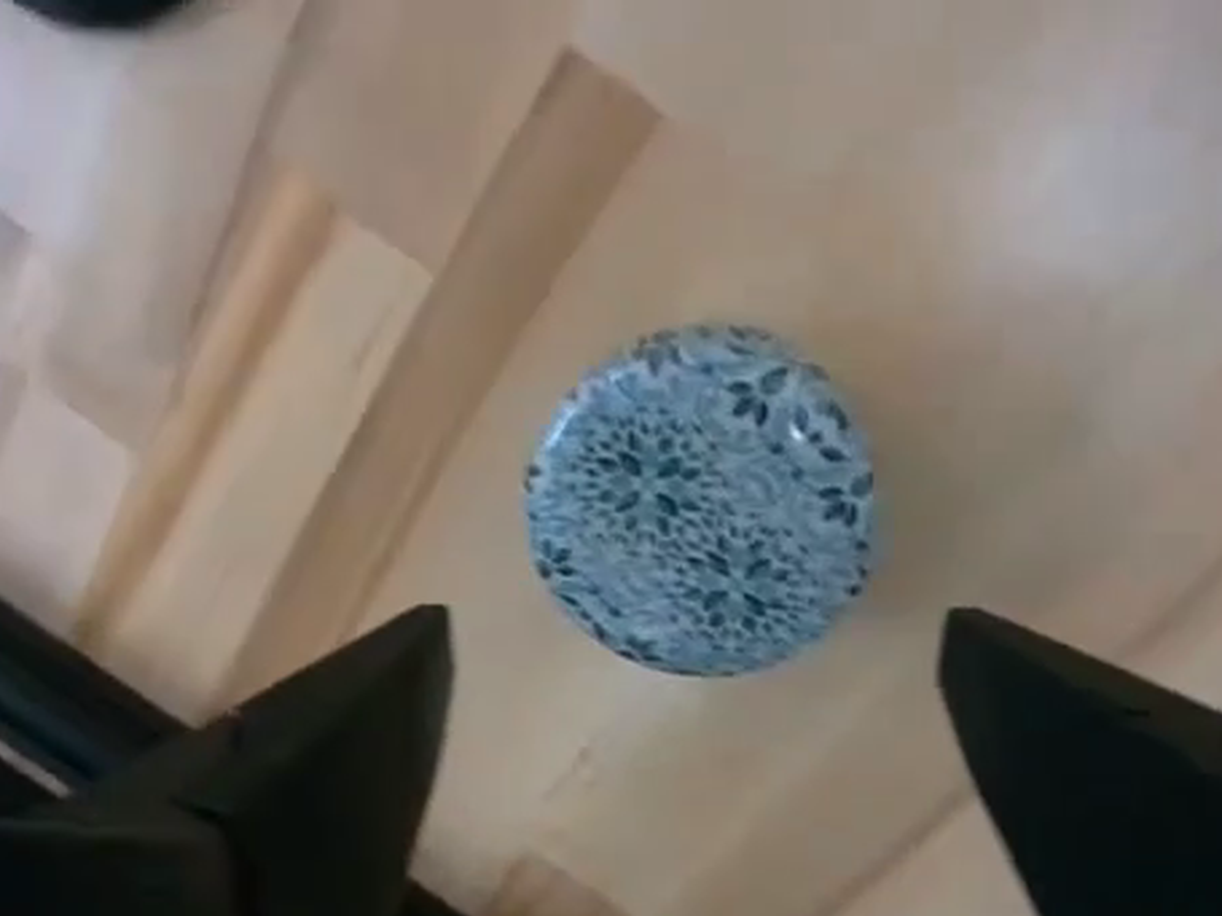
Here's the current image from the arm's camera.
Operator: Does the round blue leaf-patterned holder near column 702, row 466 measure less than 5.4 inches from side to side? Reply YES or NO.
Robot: YES
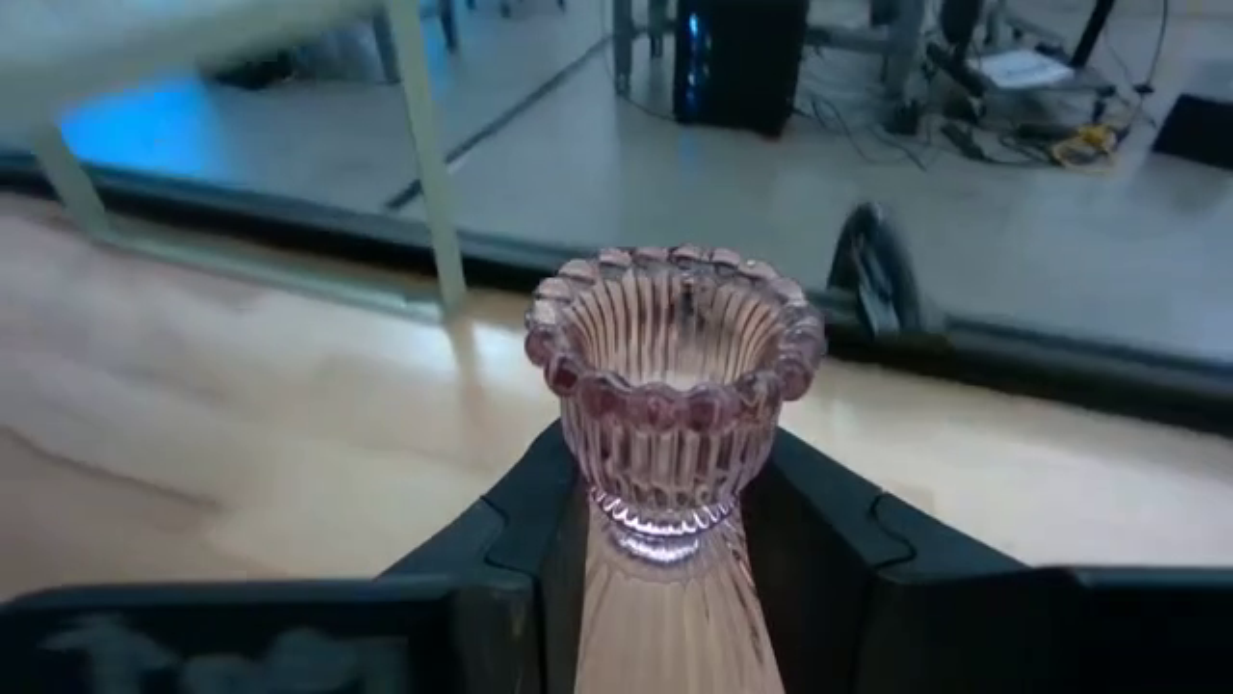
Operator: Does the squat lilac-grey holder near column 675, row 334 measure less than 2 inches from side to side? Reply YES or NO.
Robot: YES
